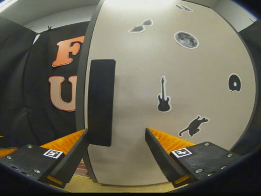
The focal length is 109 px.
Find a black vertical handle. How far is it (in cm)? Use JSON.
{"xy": [100, 102], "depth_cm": 14.6}
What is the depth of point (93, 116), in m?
0.146
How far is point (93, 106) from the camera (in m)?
0.147
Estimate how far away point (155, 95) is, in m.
0.176
